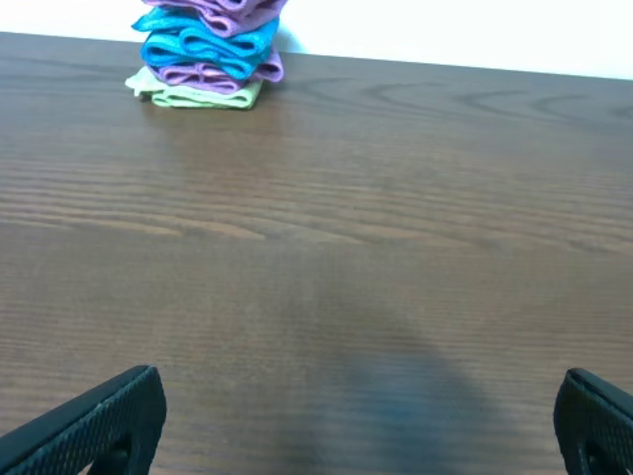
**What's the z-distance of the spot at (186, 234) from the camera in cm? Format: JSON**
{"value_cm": 32.4}

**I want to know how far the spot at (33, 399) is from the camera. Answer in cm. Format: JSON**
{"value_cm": 23.5}

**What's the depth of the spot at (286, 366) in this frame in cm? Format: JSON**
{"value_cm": 24.9}

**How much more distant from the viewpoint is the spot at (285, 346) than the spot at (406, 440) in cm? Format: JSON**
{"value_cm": 3.9}

